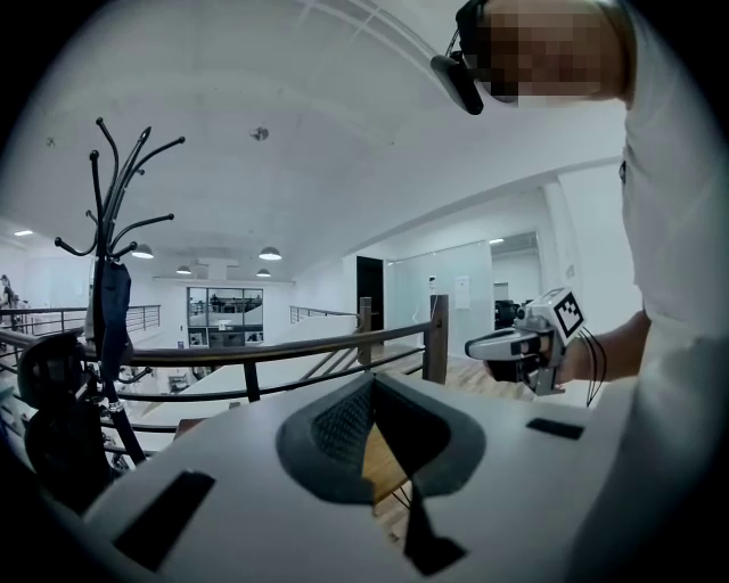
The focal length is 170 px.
What is the distance between the camera and the surface at (355, 175) in feet? approx. 9.2ft
Compare the depth of the surface at (440, 265) and the surface at (254, 296). Which is farther? the surface at (254, 296)
Please determine how far apart the surface at (460, 344) and the surface at (440, 265) are. In feet, please. approx. 5.9ft
depth from camera for the surface at (349, 139)
In feet, please. approx. 6.7ft
Of the surface at (447, 163) and the surface at (460, 344), which one is farther from the camera? the surface at (460, 344)
What depth would a depth sensor at the camera report for the surface at (489, 321) in feet? approx. 9.3ft
Estimate the real-world distance between the surface at (447, 163) and the surface at (349, 139). In feet, please. approx. 5.0ft
